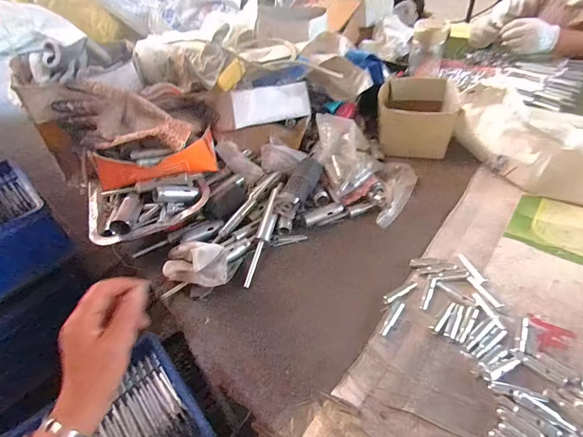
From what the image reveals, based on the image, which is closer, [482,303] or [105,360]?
[105,360]

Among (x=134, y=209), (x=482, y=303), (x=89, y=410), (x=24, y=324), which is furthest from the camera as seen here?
(x=24, y=324)

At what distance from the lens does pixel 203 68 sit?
1.744 feet

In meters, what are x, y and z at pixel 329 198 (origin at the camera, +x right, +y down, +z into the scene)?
(0.064, -0.034, 0.543)

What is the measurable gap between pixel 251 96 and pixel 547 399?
1.879 feet

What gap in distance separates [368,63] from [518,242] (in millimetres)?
413

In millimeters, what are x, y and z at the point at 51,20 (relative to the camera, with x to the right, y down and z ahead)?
(-883, -728, 1189)

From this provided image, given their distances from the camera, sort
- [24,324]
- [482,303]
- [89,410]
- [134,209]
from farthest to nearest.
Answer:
[24,324], [134,209], [482,303], [89,410]

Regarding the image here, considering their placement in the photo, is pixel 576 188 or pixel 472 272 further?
pixel 576 188

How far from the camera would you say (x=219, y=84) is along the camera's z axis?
55.0 cm

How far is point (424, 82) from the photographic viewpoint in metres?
0.692

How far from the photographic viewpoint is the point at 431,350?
36.9 centimetres

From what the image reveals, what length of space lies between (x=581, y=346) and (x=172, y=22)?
248.8cm

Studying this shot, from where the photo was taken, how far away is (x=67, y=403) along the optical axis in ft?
1.039

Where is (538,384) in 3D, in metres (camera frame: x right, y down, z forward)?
(0.255, 0.171, 0.332)

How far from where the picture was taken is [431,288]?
0.424 meters

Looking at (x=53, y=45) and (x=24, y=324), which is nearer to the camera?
(x=53, y=45)

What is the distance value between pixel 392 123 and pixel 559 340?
413 mm

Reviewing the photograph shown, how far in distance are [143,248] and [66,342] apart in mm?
190

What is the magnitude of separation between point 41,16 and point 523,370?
1638mm

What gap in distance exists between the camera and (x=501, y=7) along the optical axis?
43.68 inches

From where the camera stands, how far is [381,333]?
0.387 meters

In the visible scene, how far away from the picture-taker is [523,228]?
0.492 metres
